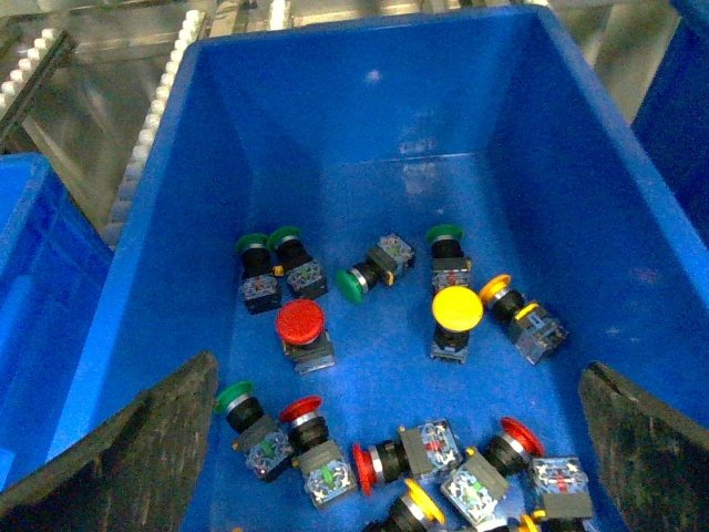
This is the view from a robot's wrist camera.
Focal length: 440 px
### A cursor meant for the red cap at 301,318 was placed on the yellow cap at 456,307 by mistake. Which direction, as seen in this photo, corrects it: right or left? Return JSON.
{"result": "left"}

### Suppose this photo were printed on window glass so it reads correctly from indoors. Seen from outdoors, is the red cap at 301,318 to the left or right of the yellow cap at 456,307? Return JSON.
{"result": "right"}

